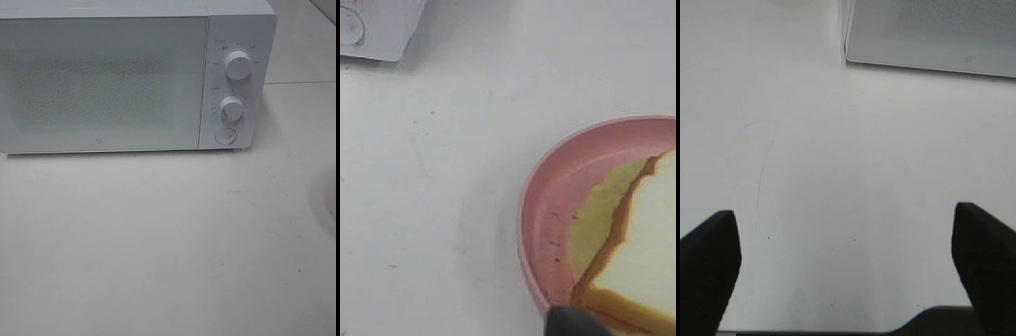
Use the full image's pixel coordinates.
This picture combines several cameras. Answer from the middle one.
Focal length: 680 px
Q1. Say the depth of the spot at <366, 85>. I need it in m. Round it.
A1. ~0.54 m

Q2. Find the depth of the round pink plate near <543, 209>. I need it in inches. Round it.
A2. ~18 in

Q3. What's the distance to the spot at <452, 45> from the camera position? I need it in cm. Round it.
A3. ~58 cm

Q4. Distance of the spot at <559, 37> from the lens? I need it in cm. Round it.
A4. ~60 cm

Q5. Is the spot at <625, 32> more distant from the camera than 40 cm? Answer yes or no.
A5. Yes

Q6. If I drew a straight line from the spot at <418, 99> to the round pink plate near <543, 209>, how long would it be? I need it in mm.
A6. ~145 mm

